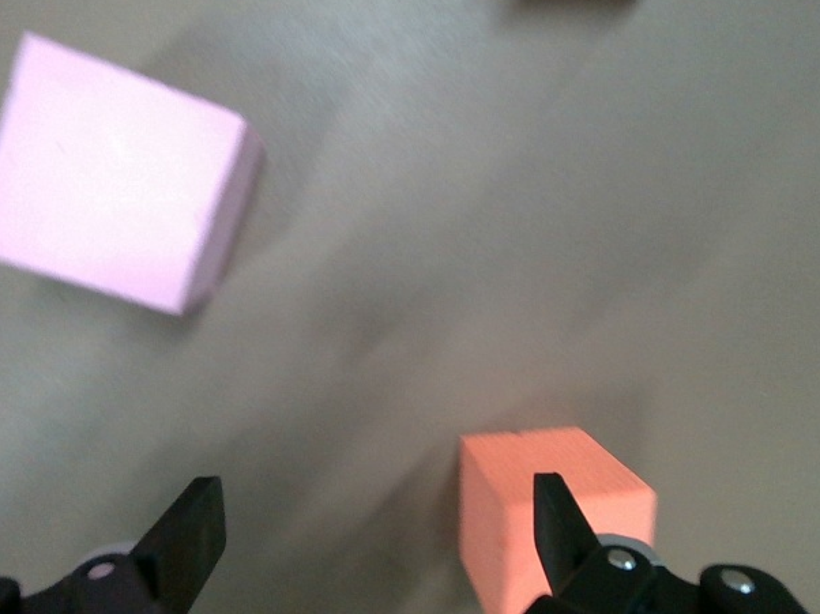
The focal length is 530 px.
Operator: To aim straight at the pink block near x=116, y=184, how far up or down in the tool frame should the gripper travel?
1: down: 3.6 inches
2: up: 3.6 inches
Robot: 2
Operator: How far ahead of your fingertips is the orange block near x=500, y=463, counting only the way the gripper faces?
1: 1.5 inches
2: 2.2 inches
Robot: 2
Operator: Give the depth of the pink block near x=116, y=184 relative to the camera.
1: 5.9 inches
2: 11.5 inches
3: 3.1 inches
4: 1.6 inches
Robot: 1
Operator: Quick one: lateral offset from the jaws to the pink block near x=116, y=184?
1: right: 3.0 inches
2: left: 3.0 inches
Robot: 2
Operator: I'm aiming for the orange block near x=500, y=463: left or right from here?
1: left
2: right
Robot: 2
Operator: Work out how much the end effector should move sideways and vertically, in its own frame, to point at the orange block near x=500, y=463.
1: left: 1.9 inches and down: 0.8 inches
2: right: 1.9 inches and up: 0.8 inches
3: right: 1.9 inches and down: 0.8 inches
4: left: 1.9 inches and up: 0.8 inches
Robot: 3
